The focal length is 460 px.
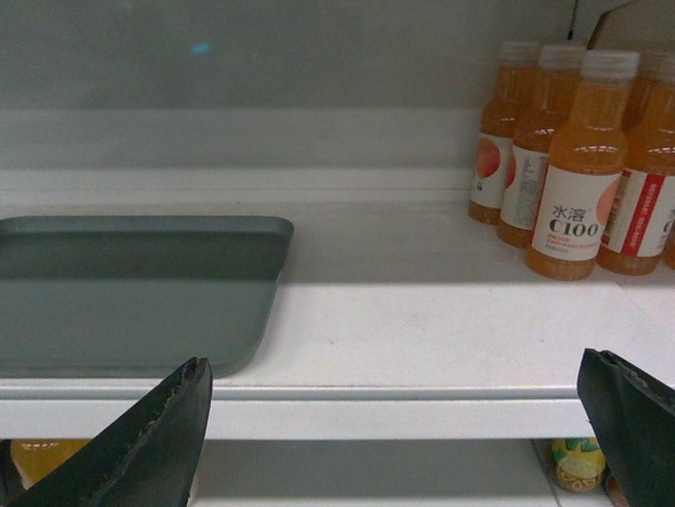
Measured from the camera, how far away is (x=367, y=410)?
0.31m

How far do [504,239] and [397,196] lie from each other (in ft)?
0.53

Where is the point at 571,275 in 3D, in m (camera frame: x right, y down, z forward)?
(0.224, 0.021, 0.432)

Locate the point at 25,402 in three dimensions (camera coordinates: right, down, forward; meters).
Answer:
(-0.210, 0.100, 0.313)

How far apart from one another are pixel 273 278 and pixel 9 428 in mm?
226

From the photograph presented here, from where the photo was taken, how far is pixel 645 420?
0.08 meters

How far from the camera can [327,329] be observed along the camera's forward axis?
373 millimetres

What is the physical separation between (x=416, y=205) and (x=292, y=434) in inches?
14.62

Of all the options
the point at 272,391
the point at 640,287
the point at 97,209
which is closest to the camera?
the point at 272,391

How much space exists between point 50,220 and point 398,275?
0.41 meters

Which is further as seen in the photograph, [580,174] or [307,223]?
[307,223]

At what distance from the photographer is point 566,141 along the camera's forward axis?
39.7 cm

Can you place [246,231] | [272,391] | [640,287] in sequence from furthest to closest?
[246,231]
[640,287]
[272,391]

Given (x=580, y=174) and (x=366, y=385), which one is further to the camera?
(x=580, y=174)

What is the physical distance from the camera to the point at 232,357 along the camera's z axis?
13.14 inches

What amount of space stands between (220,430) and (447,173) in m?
0.43

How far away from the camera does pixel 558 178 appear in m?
0.40

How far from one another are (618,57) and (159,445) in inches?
16.58

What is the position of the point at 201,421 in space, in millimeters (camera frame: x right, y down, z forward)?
(-28, 34, 93)

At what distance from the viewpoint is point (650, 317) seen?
38.8 centimetres

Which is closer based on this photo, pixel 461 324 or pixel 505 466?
pixel 461 324

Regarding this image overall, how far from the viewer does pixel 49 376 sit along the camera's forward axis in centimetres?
32.9

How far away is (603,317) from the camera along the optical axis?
1.261 ft
